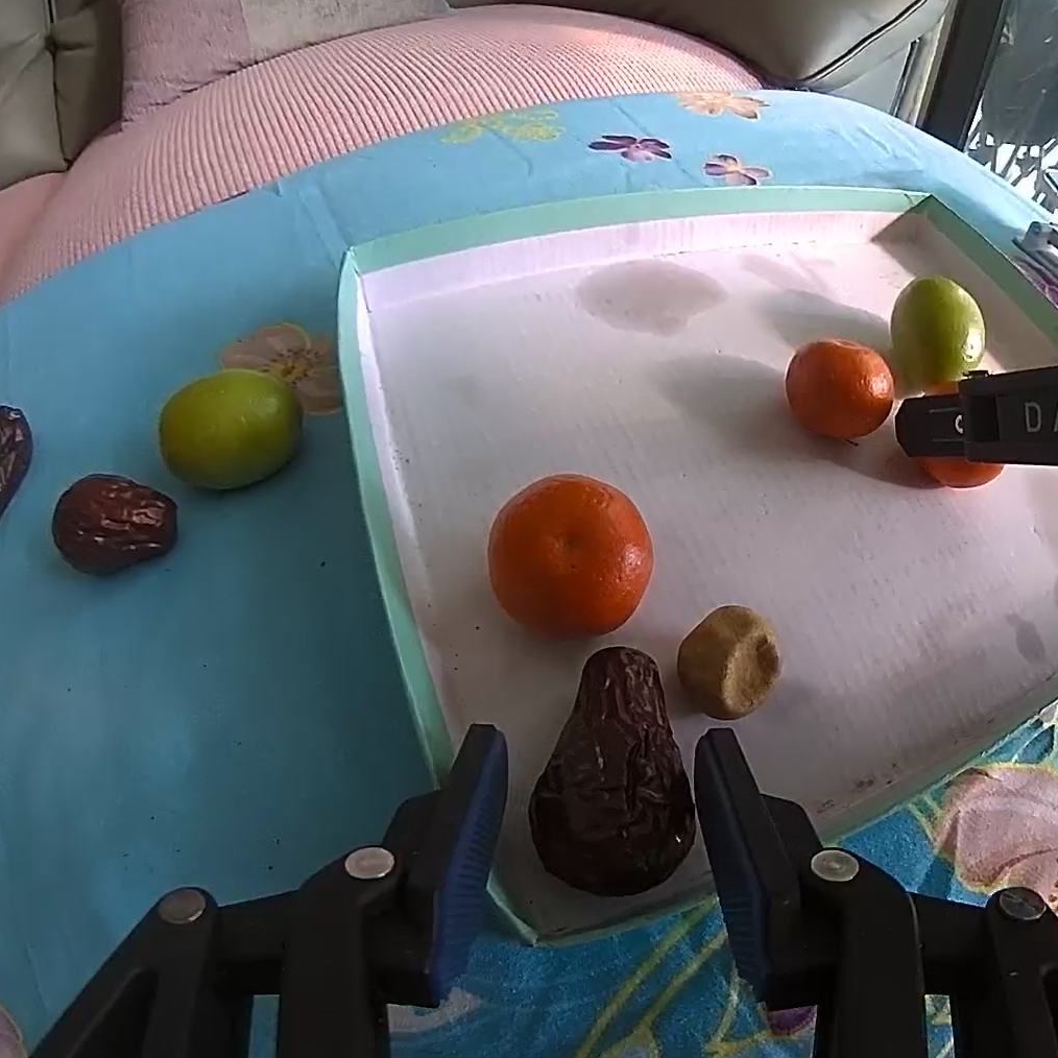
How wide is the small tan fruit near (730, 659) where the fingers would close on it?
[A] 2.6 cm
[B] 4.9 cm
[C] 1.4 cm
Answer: [A]
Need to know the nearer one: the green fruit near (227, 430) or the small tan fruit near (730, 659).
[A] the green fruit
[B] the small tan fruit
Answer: [B]
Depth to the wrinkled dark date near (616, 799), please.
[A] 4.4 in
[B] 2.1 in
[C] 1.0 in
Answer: [A]
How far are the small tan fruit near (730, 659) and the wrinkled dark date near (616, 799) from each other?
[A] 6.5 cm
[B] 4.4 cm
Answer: [B]
